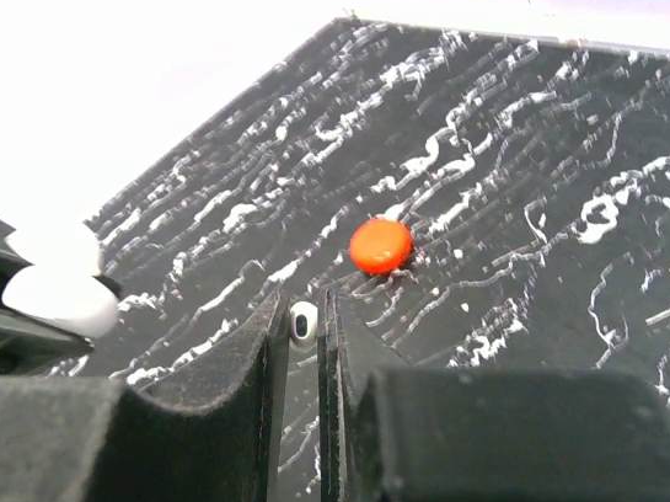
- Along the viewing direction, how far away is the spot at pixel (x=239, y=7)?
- 714 millimeters
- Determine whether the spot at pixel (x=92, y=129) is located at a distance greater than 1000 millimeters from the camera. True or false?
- false
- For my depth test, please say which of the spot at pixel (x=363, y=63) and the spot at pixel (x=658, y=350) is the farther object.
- the spot at pixel (x=363, y=63)
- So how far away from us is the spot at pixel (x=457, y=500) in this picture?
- 29 millimeters
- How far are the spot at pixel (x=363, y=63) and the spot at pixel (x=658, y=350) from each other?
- 496 millimeters
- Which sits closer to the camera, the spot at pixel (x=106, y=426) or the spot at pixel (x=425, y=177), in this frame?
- the spot at pixel (x=106, y=426)
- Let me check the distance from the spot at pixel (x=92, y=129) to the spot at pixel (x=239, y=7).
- 280 millimeters
